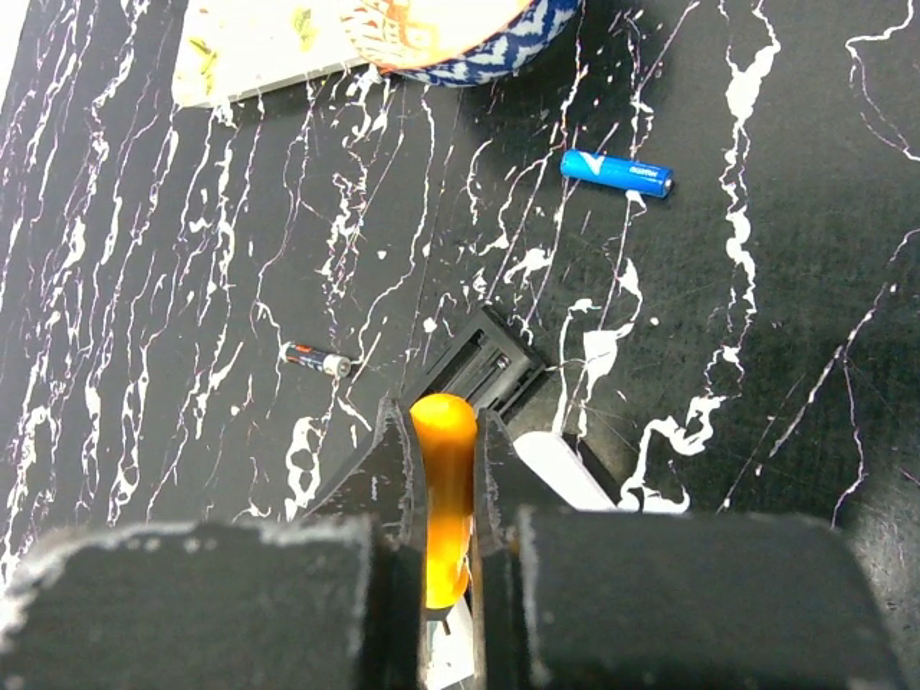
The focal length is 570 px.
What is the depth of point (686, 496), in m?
0.190
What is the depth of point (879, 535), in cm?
16.1
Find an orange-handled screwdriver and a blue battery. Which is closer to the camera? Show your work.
Orange-handled screwdriver: pixel (442, 416), depth ≈ 12.9 cm
Blue battery: pixel (621, 173), depth ≈ 20.9 cm
Compare the depths: 12.9 < 20.9
Closer to the camera: orange-handled screwdriver
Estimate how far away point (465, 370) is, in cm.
23.9
